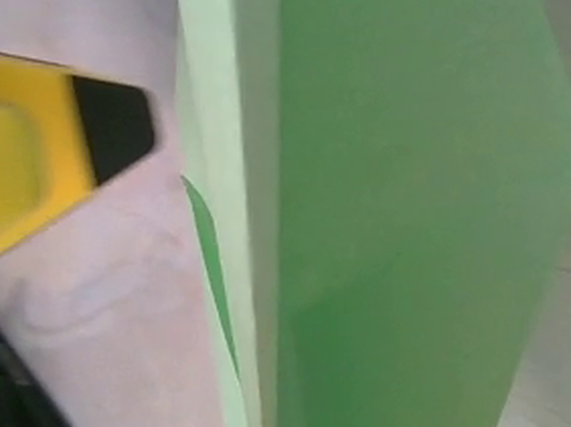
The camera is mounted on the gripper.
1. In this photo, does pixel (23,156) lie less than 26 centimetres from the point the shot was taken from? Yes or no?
yes
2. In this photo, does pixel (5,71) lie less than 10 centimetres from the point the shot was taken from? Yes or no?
no
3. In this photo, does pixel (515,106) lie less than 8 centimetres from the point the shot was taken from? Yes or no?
no
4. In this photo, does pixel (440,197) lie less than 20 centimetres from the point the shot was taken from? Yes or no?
yes
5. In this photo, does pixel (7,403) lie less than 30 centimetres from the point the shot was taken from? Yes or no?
no
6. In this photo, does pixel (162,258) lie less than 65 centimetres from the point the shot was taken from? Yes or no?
yes
